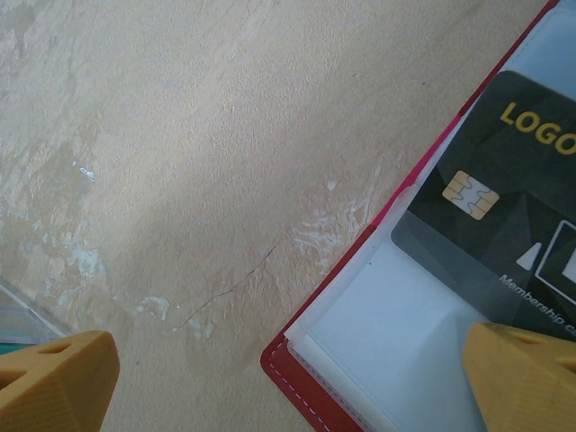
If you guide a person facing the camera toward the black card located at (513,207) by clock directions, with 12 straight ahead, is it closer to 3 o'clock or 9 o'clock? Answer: 9 o'clock
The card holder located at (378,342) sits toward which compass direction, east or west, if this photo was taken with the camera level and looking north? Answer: East
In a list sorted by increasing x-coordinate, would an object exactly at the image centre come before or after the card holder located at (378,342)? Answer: Before
